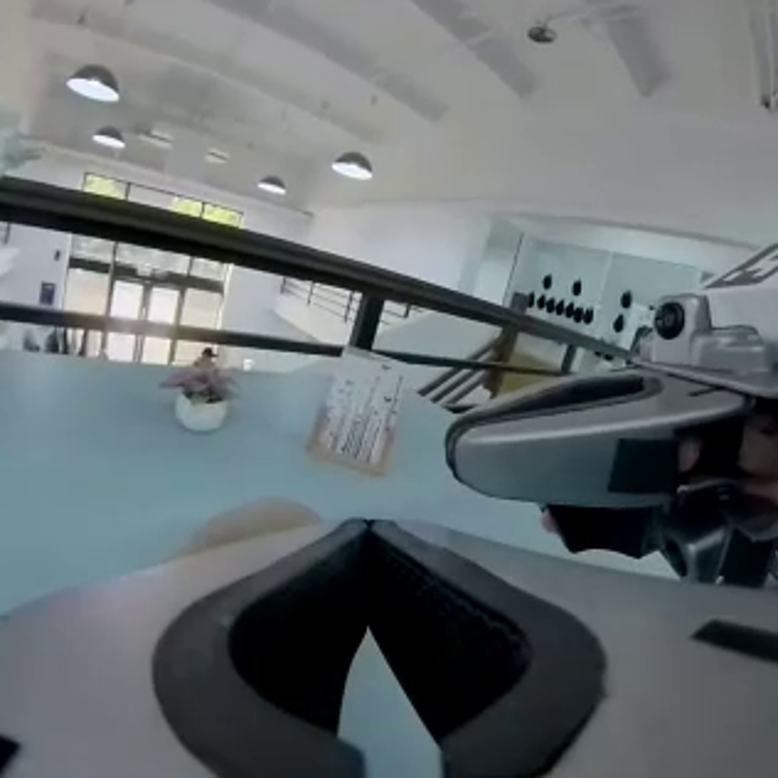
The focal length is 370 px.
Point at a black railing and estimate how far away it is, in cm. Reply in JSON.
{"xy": [193, 237], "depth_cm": 65.1}
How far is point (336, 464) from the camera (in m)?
0.451
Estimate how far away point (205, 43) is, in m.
3.595
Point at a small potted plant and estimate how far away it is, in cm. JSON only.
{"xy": [203, 402], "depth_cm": 40.2}
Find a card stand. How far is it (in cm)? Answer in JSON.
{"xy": [368, 414], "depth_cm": 46.4}
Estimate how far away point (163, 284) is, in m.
5.631
